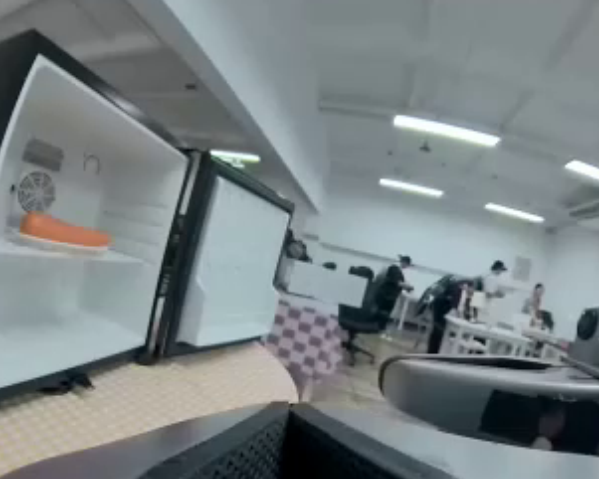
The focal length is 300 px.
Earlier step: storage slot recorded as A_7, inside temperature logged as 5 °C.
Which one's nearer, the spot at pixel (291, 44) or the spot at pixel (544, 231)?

the spot at pixel (291, 44)

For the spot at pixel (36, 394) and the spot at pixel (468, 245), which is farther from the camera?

the spot at pixel (468, 245)

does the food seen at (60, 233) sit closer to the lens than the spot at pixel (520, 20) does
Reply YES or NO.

YES

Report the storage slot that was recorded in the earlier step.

A_7

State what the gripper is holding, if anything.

Nothing visible

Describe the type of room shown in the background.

A white-walled workspace or lab

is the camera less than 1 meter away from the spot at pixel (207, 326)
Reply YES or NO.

YES

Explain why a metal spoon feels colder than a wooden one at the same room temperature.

Metal conducts heat away from your hand faster than wood does.

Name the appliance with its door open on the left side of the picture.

A small fridge

